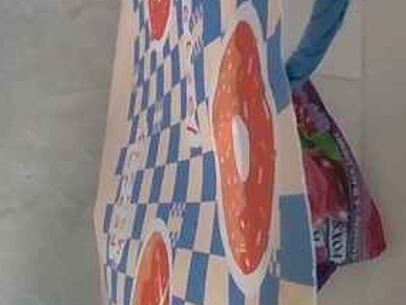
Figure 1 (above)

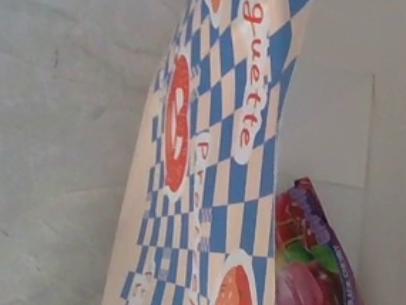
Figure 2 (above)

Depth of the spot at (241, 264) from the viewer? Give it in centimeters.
Approximately 12.0 cm
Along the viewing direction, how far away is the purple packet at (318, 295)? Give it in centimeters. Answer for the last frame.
Approximately 33.3 cm
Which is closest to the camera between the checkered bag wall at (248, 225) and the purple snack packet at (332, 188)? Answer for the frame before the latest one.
The checkered bag wall
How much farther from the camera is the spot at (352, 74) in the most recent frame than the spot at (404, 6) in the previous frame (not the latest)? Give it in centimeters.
5.9 cm
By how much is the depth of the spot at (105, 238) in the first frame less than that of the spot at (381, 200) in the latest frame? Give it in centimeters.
12.7 cm
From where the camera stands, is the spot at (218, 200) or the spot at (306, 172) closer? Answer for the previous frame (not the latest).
The spot at (218, 200)
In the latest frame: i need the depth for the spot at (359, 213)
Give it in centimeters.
Approximately 39.4 cm
